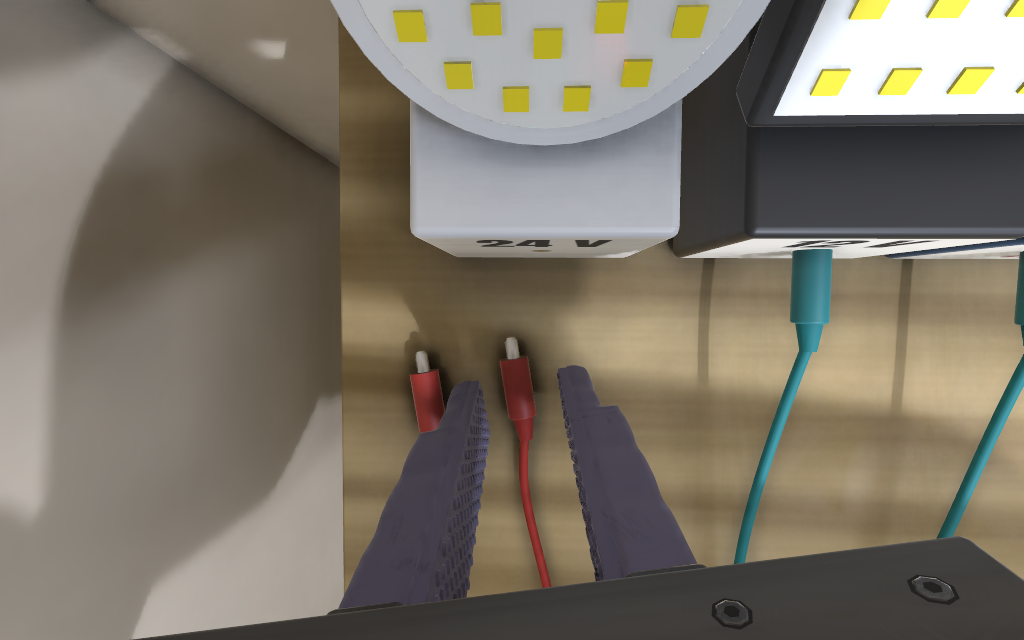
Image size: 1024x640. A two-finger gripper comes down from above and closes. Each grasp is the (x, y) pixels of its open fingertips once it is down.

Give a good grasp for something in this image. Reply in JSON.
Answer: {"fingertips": [[467, 427], [570, 440]]}

